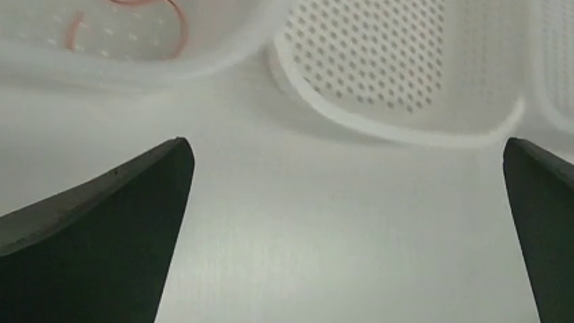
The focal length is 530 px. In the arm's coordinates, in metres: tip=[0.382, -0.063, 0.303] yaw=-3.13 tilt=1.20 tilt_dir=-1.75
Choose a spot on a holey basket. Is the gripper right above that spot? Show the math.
Holey basket: at (400, 42)
Where the gripper would land: (165, 210)
Gap right in the image ≈ 0.206 m
Gap up in the image ≈ 0.163 m
Image right, in the arm's axes = (cos(yaw), sin(yaw)) = (cos(-3.13), sin(-3.13)) = (-1.000, -0.012)
Image up, in the arm's axes = (-sin(yaw), cos(yaw)) = (0.012, -1.000)
Move = gap right × image right + gap up × image up = 0.206 × (-1.000, -0.012) + 0.163 × (0.012, -1.000) = (-0.204, -0.165) m
New position = tip + move = (0.382, -0.063) + (-0.204, -0.165) = (0.178, -0.228) m
Distance to move = √((-0.204)² + (-0.165)²) = 0.262 m
Lined up (within 0.02 m)? 0.262 ≥ 0.02, so no
